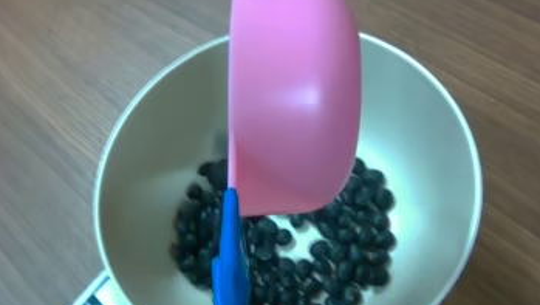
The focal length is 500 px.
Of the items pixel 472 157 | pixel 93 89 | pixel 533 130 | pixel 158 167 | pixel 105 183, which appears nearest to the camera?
pixel 472 157

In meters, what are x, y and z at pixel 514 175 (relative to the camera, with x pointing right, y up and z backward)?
(0.146, -0.014, -0.309)

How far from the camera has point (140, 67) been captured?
399 millimetres

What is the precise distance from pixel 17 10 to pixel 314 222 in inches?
14.29

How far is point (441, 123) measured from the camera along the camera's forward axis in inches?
8.91

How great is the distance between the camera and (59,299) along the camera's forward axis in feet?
1.032

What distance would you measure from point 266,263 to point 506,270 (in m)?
0.135

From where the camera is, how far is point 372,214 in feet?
0.862

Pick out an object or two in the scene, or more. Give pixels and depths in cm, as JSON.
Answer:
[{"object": "blue handle", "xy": [226, 277], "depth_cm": 8.8}]

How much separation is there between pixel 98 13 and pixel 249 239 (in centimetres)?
27.8

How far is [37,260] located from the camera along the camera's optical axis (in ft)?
1.083

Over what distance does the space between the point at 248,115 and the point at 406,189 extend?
0.161 metres

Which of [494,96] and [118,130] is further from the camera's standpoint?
[494,96]

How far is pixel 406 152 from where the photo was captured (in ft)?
0.844

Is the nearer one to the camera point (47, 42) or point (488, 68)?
point (488, 68)

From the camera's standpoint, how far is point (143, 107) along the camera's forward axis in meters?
0.253

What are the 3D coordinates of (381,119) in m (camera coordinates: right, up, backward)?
(0.056, 0.016, -0.260)

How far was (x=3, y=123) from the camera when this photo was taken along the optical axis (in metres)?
0.395
